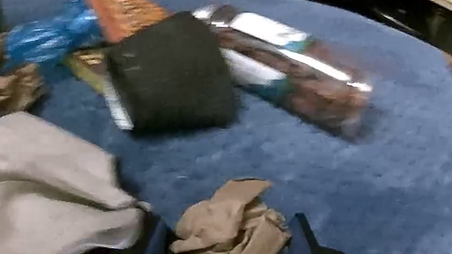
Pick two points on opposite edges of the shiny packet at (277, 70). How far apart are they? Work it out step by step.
Real size ≈ 5.8 cm
Edges: (263, 98), (299, 30)
Size in pixels = √((299 − 263)² + (98 − 30)²) = 77 px
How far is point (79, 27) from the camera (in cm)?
22.7
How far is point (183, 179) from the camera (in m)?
0.190
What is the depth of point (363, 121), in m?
0.250
